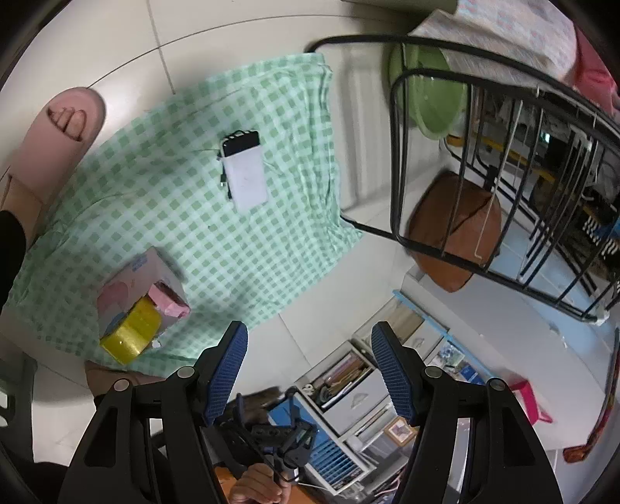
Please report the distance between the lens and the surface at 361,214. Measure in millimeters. The camera is 972 millimeters from the surface at 361,214.
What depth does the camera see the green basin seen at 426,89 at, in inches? The camera is 24.2 inches from the green basin seen at 426,89.
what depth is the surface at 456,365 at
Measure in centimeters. Around 162.8 centimeters.
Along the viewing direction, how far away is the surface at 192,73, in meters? Approximately 0.298 meters.
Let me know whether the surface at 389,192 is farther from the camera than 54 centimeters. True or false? True.
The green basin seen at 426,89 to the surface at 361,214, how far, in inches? Close to 22.9 inches.
